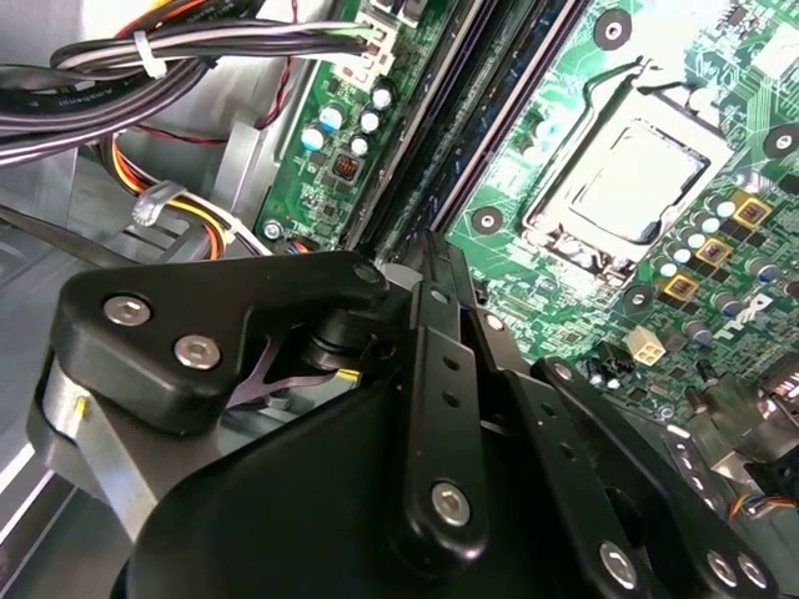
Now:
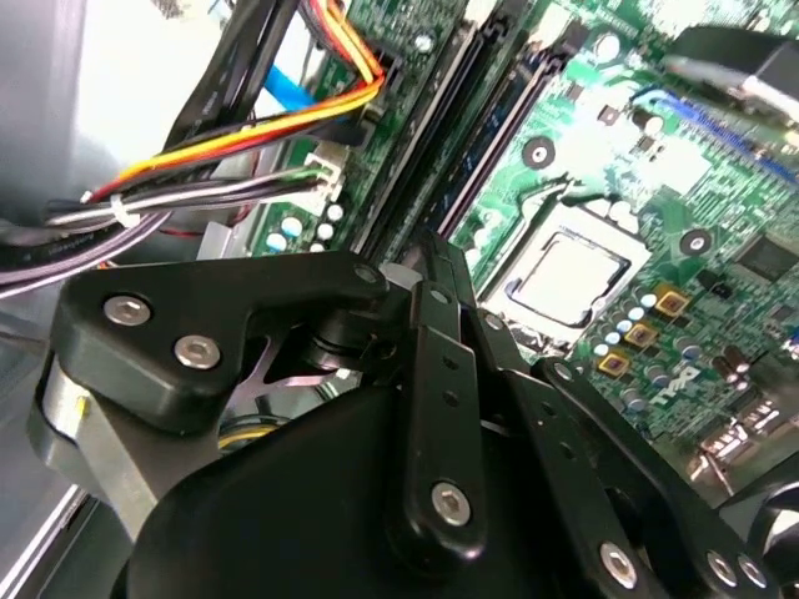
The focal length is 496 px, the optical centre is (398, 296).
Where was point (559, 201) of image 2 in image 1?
[634, 88]
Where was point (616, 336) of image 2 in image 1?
[686, 253]
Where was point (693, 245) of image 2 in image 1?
[779, 144]
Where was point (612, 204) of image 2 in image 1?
[691, 92]
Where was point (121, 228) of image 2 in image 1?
[145, 81]
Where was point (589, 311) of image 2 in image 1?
[658, 223]
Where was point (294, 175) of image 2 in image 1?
[343, 30]
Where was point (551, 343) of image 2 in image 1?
[611, 264]
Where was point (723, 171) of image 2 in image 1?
out of view
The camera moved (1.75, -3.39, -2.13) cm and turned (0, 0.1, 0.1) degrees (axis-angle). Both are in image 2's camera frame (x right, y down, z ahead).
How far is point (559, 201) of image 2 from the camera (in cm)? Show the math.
Match in image 1: (634, 88)
Lens distortion: small
With the camera's turn undone = (634, 88) rotated by (0, -0.1, -0.1) degrees = (633, 88)
Disparity in y = 88 - 201 = -113 px
Pixels from centre = 88 - 296 = -208 px
Depth = (focal length × move down - pixels from centre × move ahead) / disparity = (496 × (-3.39) - (-208) × (-2.13)) / (-113) = (-1681.44 - 443.04) / (-113) = -2124.48 / (-113) = 18.8 cm
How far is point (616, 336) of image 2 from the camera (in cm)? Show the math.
Match in image 1: (686, 253)
Lens distortion: small
With the camera's turn undone = (686, 253) rotated by (0, -0.1, -0.1) degrees = (685, 253)
Disparity in y = 253 - 336 = -83 px
Pixels from centre = 253 - 296 = -43 px
Depth = (focal length × move down - pixels from centre × move ahead) / disparity = (496 × (-3.39) - (-43) × (-2.13)) / (-83) = (-1681.44 - 91.59) / (-83) = -1773.03 / (-83) = 21.4 cm
